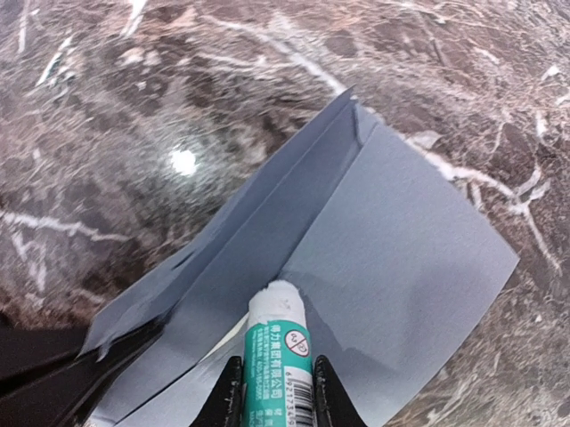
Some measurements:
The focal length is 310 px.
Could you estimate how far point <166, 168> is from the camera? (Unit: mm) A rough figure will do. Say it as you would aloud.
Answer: one hundred thirty-two millimetres
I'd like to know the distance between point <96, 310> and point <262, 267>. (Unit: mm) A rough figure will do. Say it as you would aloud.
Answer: ninety-one millimetres
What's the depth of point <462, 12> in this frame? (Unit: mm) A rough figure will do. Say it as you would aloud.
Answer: one hundred twenty-two millimetres
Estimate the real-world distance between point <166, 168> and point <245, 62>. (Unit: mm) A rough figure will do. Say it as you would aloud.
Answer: sixty-two millimetres
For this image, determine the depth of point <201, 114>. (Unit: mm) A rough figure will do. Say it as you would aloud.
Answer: one hundred thirty-two millimetres
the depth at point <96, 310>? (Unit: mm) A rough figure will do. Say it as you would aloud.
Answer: one hundred thirty-two millimetres
